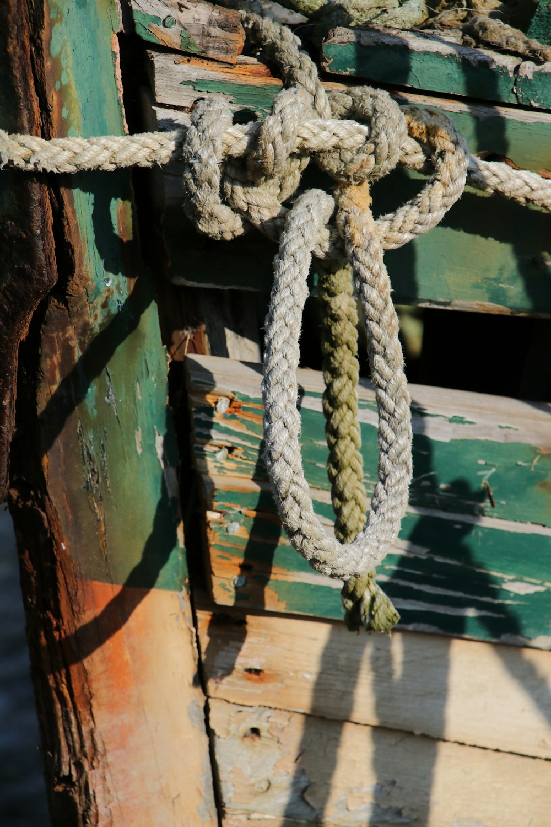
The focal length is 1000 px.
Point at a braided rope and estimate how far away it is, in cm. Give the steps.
Position in the image: (347, 444)
Edges: (329, 268), (364, 628)
Apparent size = sqrt((364 - 329)**2 + (628 - 268)**2) = 362 px
Real size ~ 23.0 cm
Distance = focal length * real size / apparent size = 1000 * 23.0 / 362 = 63.5 cm
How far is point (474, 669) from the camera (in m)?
0.777
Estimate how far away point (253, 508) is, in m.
0.736
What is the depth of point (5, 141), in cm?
58.7
